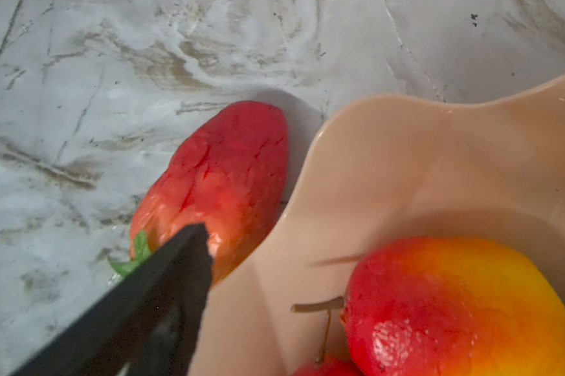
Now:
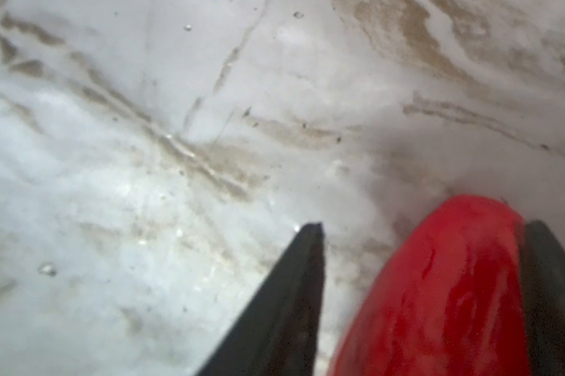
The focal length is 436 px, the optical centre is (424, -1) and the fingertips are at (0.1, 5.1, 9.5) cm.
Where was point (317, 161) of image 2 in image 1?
[131, 154]
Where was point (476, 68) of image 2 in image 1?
[213, 80]
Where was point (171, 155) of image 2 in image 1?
[50, 176]
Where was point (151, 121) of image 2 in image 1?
[39, 161]
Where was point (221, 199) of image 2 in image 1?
[79, 192]
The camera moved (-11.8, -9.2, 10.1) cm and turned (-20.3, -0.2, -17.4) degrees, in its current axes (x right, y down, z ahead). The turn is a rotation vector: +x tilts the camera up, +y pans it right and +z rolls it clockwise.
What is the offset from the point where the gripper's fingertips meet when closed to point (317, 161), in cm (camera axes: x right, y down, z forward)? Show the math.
Match in image 1: (131, 154)
Lens distortion: small
With the camera's turn undone = (131, 154) rotated by (20.3, 0.2, 17.4) degrees = (131, -95)
Disparity in y = -95 - 161 = -256 px
Pixels from centre = -95 - (-1) = -94 px
Depth = (focal length * move down - pixels from centre * move ahead) / disparity = (436 * (-9.2) - (-94) * 10.1) / (-256) = (-4011.2 - (-949.4)) / (-256) = -3061.8 / (-256) = 12.0 cm
Right of the camera: about -2.9 cm
Down from the camera: about 4.2 cm
Offset = (right, down, depth) - fingertips = (-2.9, 4.2, 12.0) - (0.1, 5.1, 9.5) = (-3.0, -0.9, 2.5) cm
Would the fingertips close on that exact spot? no
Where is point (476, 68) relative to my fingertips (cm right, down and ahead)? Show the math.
Match in image 1: (213, 80)
Lens distortion: small
With the camera's turn undone = (213, 80) rotated by (20.3, 0.2, 17.4) degrees = (219, -142)
Disparity in x = 219 - 476 = -257 px
Pixels from centre = 219 - 424 = -205 px
Depth = (focal length * move right - pixels from centre * move ahead) / disparity = (436 * (-11.8) - (-205) * 10.1) / (-257) = (-5144.8 - (-2070.5)) / (-257) = -3074.3 / (-257) = 12.0 cm
Right of the camera = (x - centre x) * depth / focal length = (476 - 424) * 12.0 / 436 = 1.4 cm
Down from the camera = (y - centre y) * depth / focal length = (68 - (-1)) * 12.0 / 436 = 1.9 cm
Offset = (right, down, depth) - fingertips = (1.4, 1.9, 12.0) - (0.1, 5.1, 9.5) = (1.3, -3.2, 2.5) cm
Would the fingertips close on that exact spot? no
